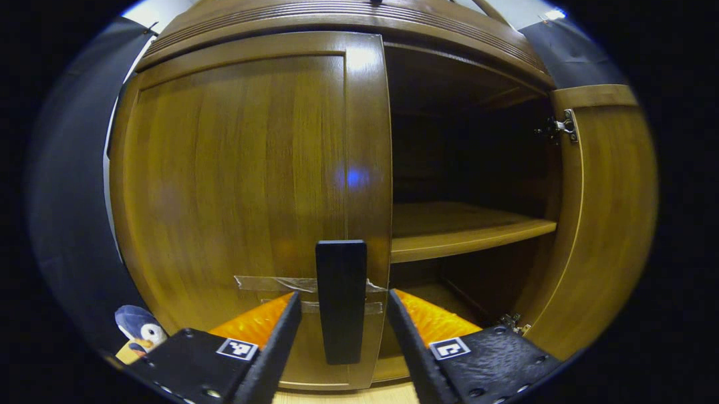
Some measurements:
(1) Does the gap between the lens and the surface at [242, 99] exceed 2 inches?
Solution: Yes.
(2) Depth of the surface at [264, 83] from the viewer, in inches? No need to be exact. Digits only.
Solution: 5
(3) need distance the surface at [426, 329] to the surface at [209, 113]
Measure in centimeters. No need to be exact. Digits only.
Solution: 22
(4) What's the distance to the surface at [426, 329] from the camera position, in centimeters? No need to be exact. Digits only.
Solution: 9
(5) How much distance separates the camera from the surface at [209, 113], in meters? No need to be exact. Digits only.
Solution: 0.12
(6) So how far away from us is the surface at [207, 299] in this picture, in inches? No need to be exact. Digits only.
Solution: 6
